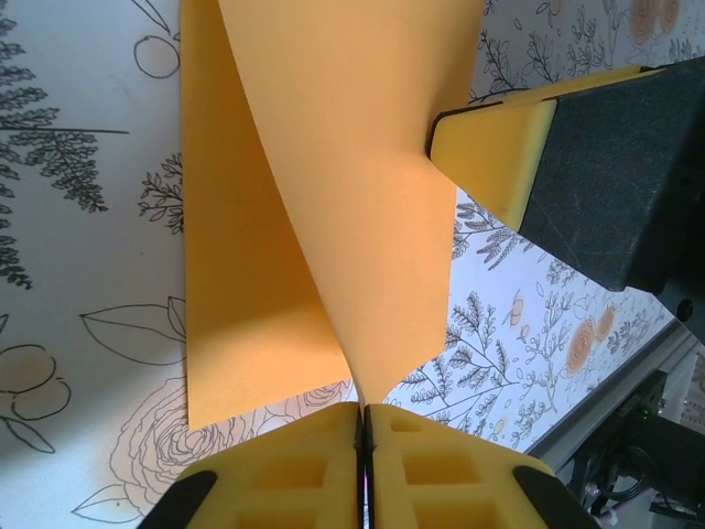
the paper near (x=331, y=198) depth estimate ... 121 mm
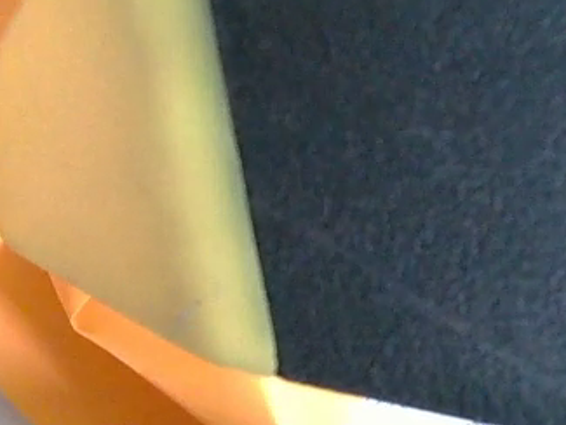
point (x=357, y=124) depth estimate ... 41 mm
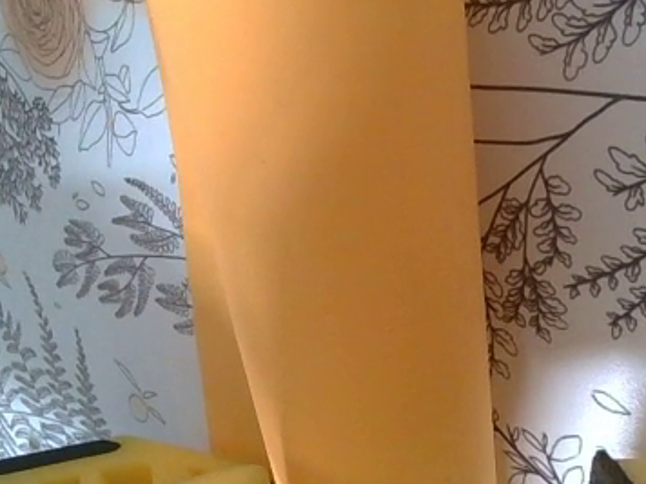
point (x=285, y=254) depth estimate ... 91 mm
